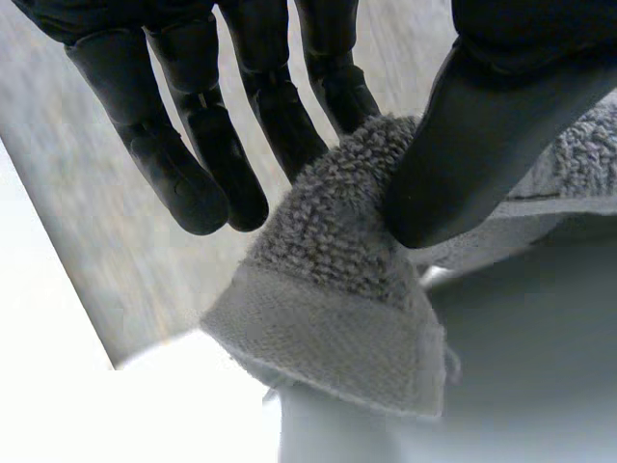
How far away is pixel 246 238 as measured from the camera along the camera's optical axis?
590mm

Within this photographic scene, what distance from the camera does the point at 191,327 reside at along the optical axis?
1.967 feet

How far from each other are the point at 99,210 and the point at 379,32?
497 mm

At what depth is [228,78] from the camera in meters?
0.549

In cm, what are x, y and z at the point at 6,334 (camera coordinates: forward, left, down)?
(40.6, 32.8, 10.8)

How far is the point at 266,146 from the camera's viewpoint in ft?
1.878

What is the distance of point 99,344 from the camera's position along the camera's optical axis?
0.566 metres

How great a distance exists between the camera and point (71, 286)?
0.552 metres

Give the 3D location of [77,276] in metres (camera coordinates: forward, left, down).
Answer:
(0.567, 0.350, 0.063)

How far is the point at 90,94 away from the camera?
1.737 feet

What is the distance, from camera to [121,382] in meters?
0.510

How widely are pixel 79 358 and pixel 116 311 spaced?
0.298 feet

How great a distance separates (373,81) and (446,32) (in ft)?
0.457

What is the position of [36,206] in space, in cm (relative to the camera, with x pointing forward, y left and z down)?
(54.3, 39.6, -4.0)

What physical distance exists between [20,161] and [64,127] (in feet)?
0.256

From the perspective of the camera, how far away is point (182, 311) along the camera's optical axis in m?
0.594

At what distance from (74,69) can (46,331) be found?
13.93 inches

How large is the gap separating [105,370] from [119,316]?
80 millimetres
